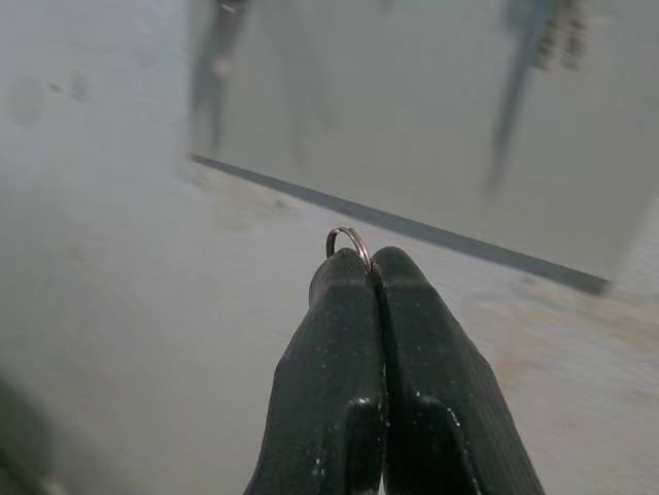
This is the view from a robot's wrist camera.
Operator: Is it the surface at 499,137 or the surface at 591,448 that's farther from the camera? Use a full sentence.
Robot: Of the surface at 499,137 and the surface at 591,448, the more distant from the viewpoint is the surface at 591,448.
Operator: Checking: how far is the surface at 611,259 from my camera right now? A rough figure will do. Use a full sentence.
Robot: The surface at 611,259 lies at roughly 20 centimeters from the camera.
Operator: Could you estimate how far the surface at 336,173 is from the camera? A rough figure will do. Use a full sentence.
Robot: The camera sees the surface at 336,173 at a depth of 26 centimeters.
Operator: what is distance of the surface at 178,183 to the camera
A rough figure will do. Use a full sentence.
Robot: Along the camera's viewing axis, the surface at 178,183 is 34 centimeters out.
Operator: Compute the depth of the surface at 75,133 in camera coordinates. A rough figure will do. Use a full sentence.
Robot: The distance between the lens and the surface at 75,133 is 40 centimeters.
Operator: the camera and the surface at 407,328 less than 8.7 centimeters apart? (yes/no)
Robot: yes
